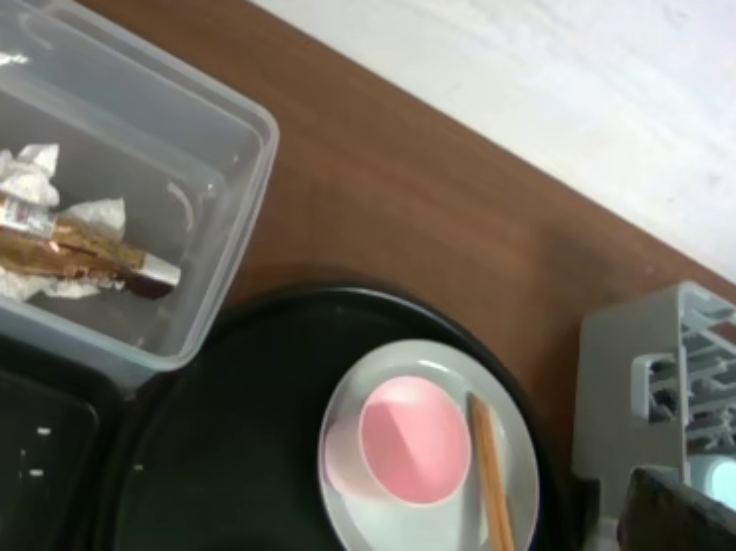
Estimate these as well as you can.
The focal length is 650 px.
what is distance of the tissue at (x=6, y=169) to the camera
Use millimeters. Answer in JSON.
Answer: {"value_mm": 367}
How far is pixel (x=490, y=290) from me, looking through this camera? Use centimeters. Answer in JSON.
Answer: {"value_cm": 60.0}
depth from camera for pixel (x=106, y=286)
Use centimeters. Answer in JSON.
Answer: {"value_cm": 40.1}
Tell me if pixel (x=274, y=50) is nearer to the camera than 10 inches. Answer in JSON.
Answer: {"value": false}
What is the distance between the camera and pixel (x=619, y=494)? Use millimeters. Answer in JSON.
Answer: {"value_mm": 518}
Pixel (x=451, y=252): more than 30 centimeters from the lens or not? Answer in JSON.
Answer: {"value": true}
